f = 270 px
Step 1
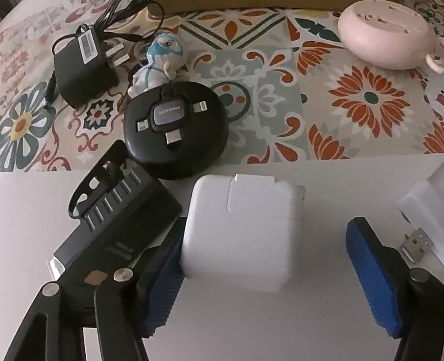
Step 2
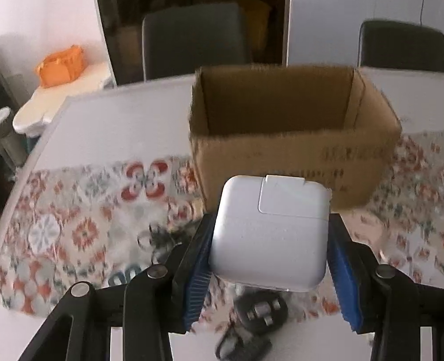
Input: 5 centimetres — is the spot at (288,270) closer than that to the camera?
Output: No
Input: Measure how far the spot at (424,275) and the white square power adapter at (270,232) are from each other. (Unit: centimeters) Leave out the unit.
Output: 33
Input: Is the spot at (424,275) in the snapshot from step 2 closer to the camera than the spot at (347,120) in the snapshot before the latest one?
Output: No
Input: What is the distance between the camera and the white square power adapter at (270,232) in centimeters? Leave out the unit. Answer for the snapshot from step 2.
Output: 9
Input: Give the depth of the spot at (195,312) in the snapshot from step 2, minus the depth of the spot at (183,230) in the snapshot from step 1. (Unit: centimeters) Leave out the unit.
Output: -3
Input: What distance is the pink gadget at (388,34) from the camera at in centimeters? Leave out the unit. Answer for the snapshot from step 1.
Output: 12
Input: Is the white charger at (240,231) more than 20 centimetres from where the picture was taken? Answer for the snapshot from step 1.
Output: No
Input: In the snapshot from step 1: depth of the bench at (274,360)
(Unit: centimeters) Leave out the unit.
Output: 10
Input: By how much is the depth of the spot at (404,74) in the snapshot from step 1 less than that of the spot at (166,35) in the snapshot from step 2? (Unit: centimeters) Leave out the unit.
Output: 71
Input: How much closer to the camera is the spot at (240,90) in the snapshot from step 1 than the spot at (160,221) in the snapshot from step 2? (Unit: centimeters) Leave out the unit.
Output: 23
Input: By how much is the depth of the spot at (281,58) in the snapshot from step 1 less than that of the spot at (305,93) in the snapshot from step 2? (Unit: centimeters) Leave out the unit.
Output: 20
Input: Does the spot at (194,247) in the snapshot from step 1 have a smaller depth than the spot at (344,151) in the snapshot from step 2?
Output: Yes
